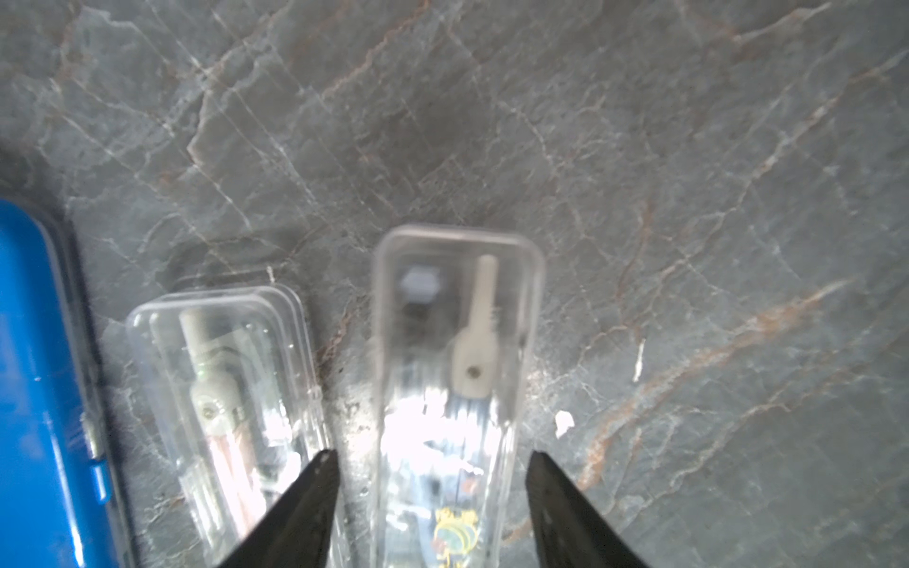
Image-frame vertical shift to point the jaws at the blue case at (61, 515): Down
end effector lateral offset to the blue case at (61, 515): Left by 122mm
